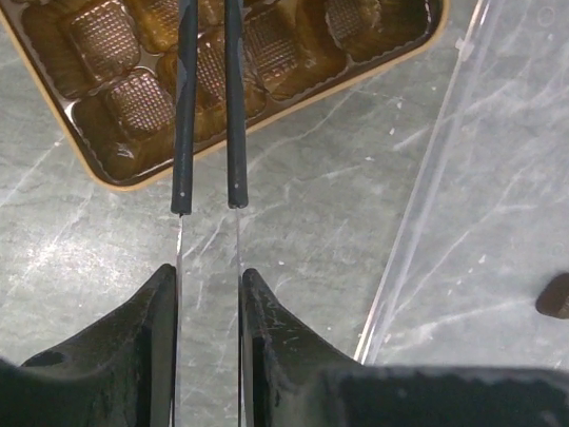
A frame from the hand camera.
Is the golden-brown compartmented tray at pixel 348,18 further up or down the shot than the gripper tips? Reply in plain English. In the shot, the golden-brown compartmented tray at pixel 348,18 appears further up.
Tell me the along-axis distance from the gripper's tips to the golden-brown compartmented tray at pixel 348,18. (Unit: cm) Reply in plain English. The forward offset of the golden-brown compartmented tray at pixel 348,18 from the gripper's fingertips along the tool axis is 16.1cm.
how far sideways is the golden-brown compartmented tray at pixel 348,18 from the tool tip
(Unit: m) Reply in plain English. For the fingers to line up with the golden-brown compartmented tray at pixel 348,18, the hand should shift 0.069m right.
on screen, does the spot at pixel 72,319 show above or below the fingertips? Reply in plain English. In the image, the spot at pixel 72,319 is below the fingertips.
